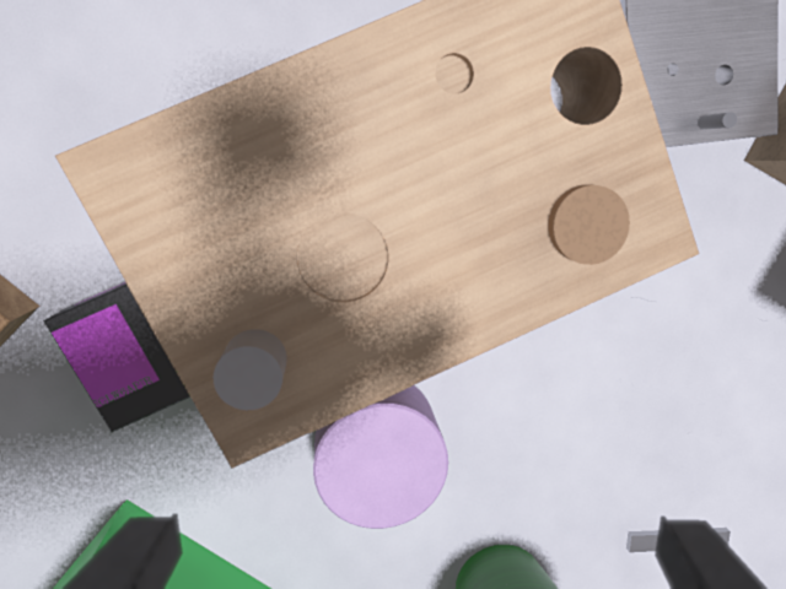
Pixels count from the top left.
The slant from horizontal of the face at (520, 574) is 82°.
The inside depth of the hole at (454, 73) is 0.3 in.
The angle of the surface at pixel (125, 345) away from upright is 90°.
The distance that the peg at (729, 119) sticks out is 0.8 in.
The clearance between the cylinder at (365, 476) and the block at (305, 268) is 0.3 in.
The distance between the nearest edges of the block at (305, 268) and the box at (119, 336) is 0.4 in.
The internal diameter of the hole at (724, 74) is 0.4 in.
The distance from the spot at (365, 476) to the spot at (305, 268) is 4.1 in.
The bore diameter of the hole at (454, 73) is 0.6 in.
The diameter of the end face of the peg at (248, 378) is 0.9 in.
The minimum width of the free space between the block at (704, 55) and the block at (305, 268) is 0.2 in.
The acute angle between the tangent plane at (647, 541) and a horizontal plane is 2°.
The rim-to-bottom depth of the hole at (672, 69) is 0.3 in.
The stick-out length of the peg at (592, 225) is 0.3 in.
